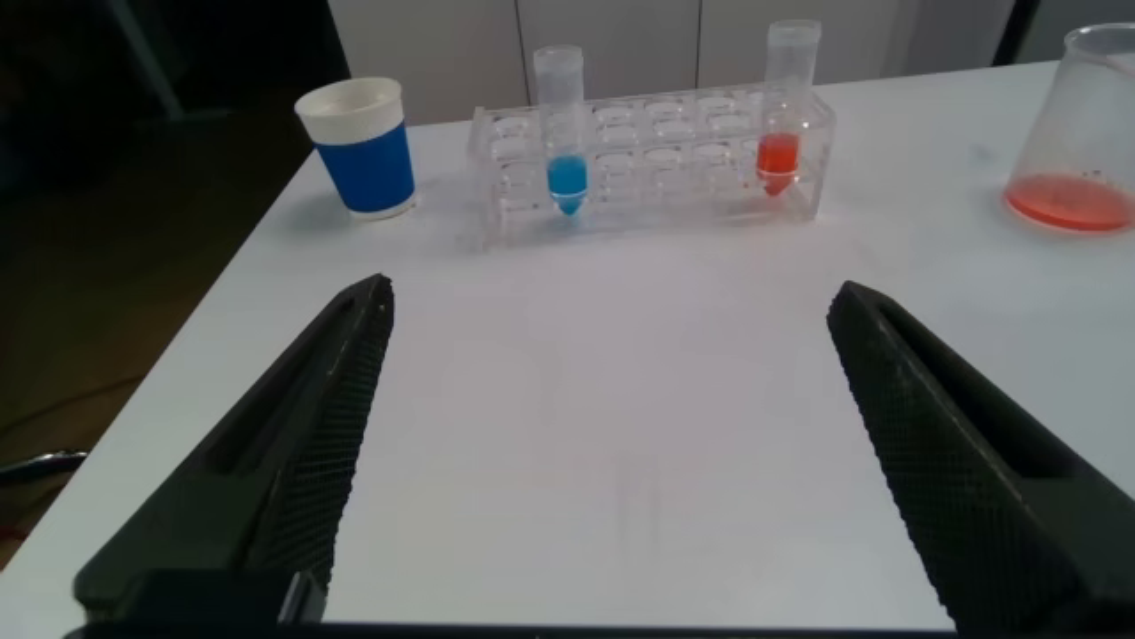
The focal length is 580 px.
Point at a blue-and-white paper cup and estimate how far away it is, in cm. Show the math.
Position in the image: (352, 142)
Opposite edges: (345, 80), (365, 217)
Size in pixels = √((365 - 345)² + (217 - 80)²) = 138 px
Actual size ≈ 10.7 cm
Depth = focal length · actual size / size in pixels = 580 · 10.7 / 138 = 45.0 cm
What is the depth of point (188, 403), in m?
0.327
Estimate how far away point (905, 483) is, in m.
0.088
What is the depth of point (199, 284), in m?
1.819
